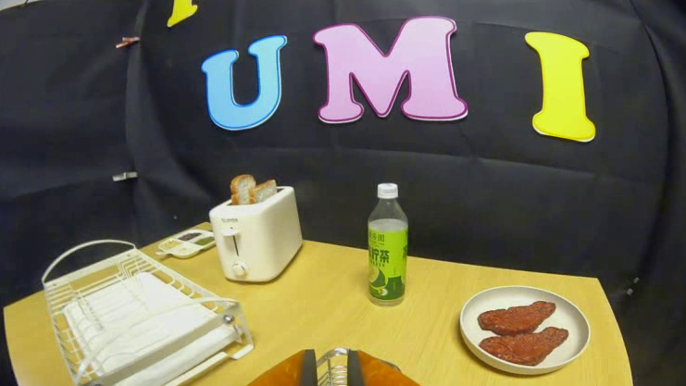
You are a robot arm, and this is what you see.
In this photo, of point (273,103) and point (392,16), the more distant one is point (273,103).
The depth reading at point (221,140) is 34.9 inches.
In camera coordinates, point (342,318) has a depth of 16.9 inches.
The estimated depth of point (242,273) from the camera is 20.9 inches.
